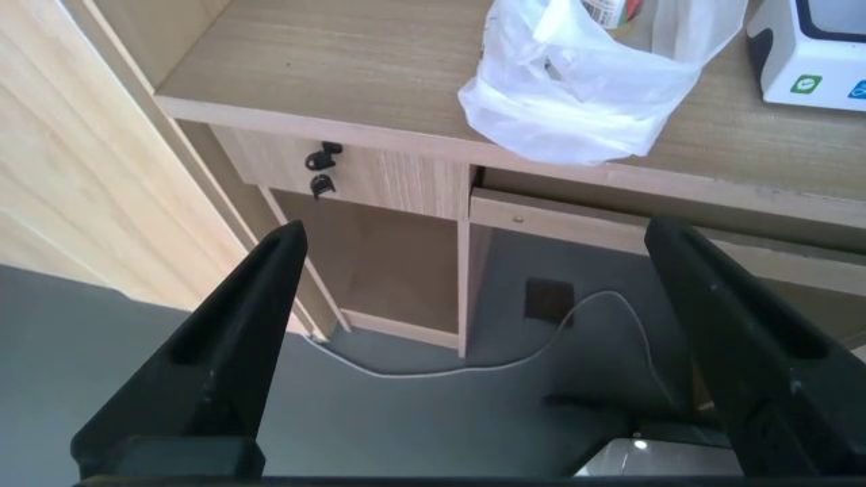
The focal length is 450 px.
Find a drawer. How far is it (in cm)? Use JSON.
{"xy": [389, 180], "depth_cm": 49.5}
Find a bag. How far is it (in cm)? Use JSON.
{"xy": [573, 95], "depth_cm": 29.0}
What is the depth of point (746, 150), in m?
0.382
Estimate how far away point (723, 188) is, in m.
0.371
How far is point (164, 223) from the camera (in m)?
0.665
